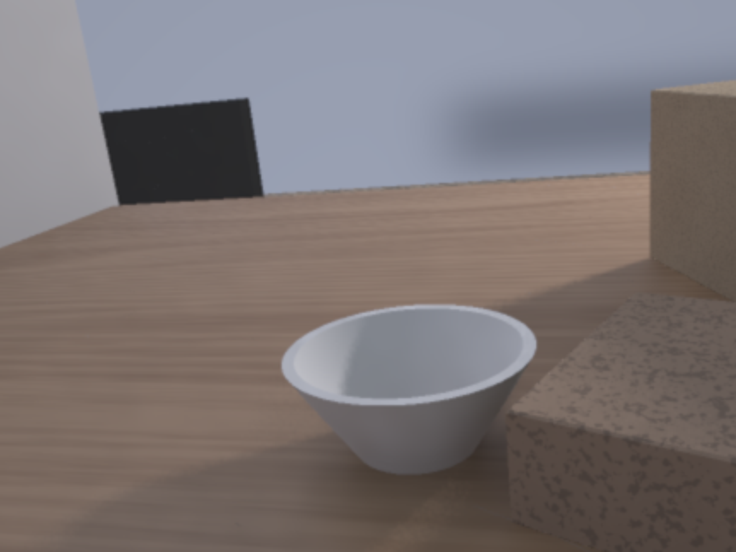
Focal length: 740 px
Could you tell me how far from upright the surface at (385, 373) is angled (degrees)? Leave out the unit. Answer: 31
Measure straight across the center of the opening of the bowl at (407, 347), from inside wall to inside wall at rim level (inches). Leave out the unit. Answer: 3.1
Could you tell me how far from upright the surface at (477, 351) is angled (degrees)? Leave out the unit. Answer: 31
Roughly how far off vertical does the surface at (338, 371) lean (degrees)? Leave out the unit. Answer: 31
